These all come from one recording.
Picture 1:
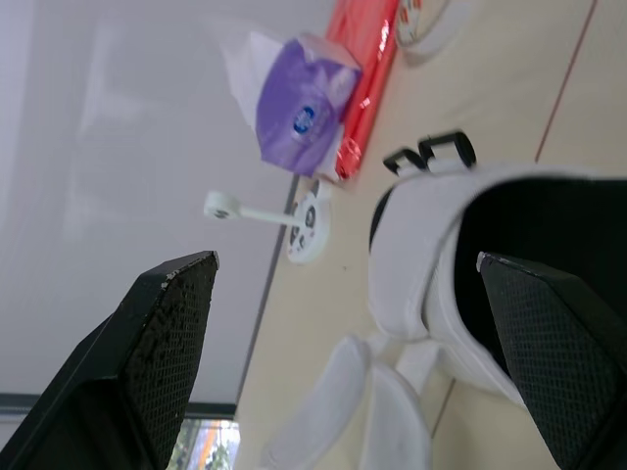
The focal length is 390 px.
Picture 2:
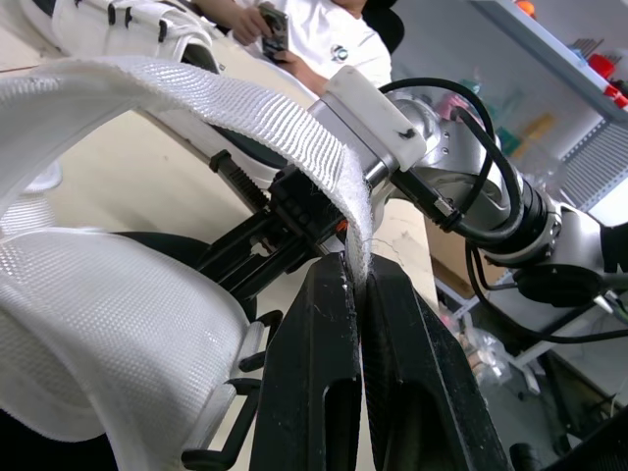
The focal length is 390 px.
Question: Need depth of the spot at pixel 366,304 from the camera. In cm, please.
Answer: 7.8

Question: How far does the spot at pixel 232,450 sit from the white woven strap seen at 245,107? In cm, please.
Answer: 9.5

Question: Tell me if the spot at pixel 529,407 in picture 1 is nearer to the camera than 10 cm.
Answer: yes

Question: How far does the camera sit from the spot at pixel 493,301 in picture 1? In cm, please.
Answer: 9.7

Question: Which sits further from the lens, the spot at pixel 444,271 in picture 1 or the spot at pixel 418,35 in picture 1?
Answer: spot at pixel 418,35 in picture 1

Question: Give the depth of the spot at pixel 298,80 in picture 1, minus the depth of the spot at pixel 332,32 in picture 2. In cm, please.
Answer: -72.5

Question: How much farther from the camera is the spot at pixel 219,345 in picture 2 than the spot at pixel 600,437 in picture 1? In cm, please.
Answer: 7.7

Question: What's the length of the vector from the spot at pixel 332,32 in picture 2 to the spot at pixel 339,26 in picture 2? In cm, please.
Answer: 3.3

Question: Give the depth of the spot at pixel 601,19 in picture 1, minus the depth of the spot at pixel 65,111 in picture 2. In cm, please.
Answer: 8.3

